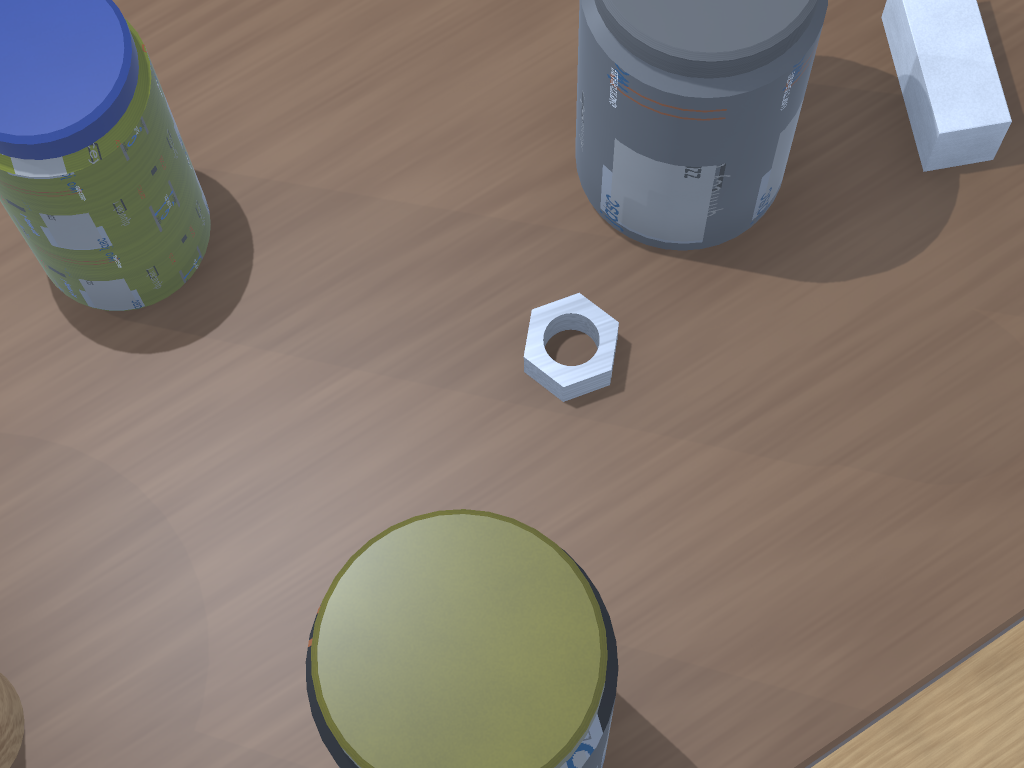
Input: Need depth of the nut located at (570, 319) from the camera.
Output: Approximately 72.4 cm.
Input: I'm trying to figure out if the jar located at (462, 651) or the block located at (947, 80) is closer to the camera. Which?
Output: The jar.
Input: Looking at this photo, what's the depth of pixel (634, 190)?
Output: Approximately 69.9 cm.
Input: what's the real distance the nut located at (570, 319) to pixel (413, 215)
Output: Approximately 7.6 cm.
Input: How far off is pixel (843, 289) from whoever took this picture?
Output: Approximately 73.7 cm.
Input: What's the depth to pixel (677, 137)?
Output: Approximately 64.9 cm.
